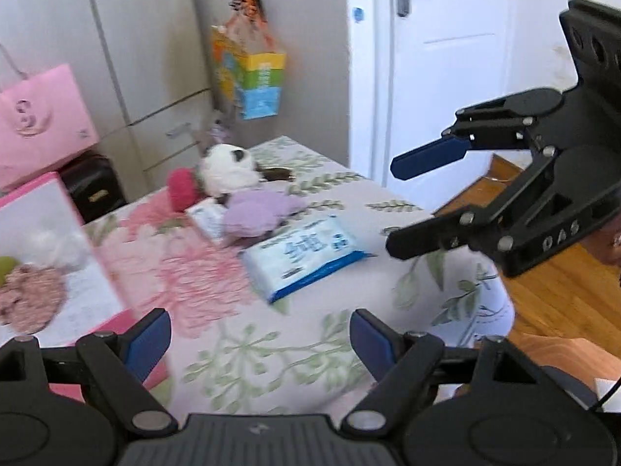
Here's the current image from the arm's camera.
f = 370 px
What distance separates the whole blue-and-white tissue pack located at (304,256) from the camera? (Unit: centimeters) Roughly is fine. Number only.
39
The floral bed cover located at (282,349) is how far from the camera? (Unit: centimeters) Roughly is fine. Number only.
33
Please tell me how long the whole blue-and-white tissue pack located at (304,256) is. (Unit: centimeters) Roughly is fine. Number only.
12
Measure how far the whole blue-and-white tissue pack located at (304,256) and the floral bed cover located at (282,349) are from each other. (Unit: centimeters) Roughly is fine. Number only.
11
